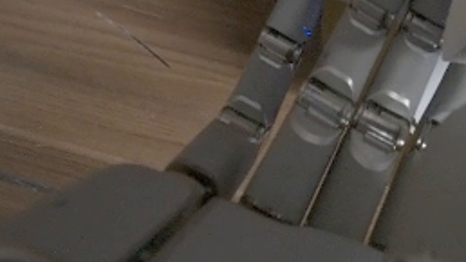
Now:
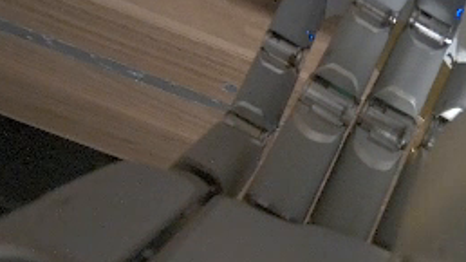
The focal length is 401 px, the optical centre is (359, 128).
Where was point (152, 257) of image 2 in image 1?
on the gripper
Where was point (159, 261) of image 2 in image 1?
on the gripper
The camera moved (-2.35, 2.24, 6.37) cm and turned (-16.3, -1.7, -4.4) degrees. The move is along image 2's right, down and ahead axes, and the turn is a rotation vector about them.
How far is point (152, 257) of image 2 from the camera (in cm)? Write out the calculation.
Same point in image 1: it moves with the camera, so can't triangulate
Depth ≈ 6.4 cm
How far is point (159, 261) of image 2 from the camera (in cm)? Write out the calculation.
Same point in image 1: it moves with the camera, so can't triangulate
Depth ≈ 6.3 cm
